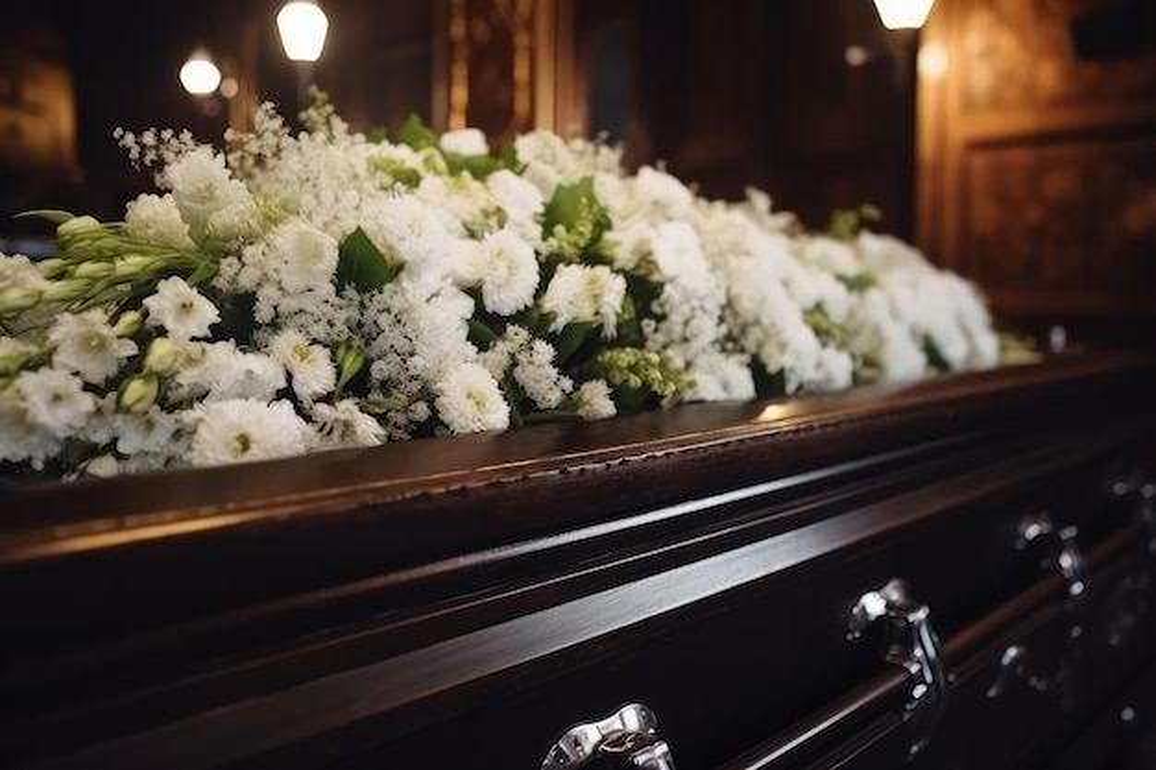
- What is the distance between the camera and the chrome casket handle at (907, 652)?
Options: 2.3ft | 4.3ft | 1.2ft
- 4.3ft
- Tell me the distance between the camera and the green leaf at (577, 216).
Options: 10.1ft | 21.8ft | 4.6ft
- 4.6ft
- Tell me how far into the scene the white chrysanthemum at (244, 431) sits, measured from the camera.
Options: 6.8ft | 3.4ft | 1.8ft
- 3.4ft
